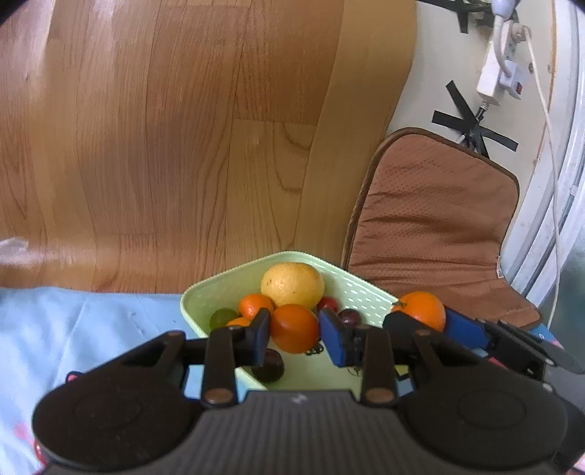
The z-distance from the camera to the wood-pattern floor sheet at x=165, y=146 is 24 cm.
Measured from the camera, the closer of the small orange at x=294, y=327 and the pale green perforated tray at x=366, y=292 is the small orange.
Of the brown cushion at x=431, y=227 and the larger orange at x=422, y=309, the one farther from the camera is the brown cushion.
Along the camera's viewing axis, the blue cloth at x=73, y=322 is 21 cm out.
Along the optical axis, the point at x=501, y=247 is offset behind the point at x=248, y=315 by 22 cm.
